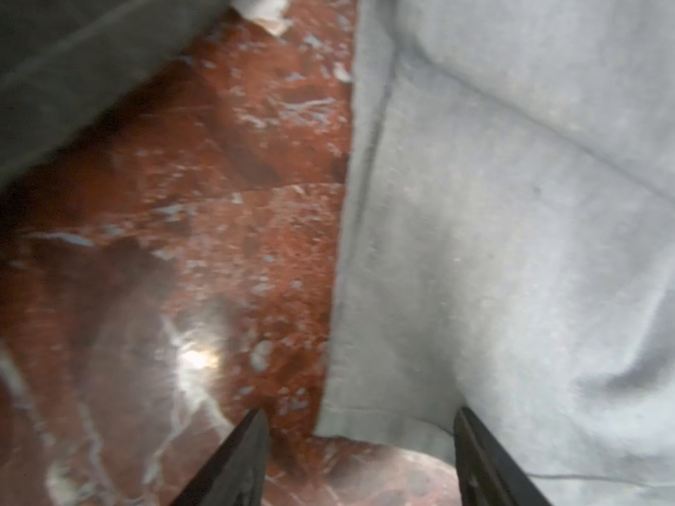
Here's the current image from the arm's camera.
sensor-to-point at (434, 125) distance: 0.089 m
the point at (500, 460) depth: 0.068 m
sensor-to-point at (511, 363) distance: 0.094 m
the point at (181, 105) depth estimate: 0.092 m
